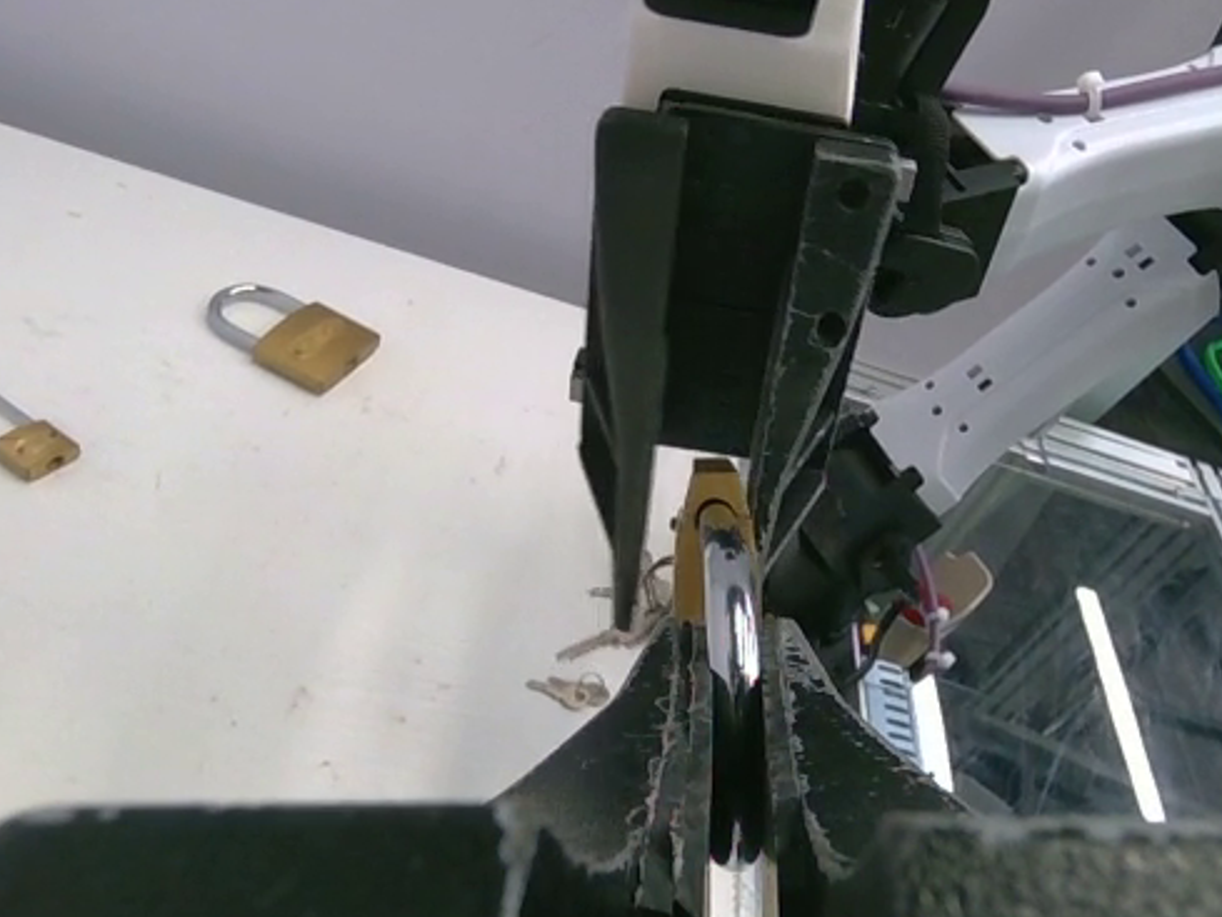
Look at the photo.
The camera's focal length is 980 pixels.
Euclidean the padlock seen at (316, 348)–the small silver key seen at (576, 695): 11.5 inches
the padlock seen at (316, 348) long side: 4.2 inches
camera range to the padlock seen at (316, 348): 25.0 inches
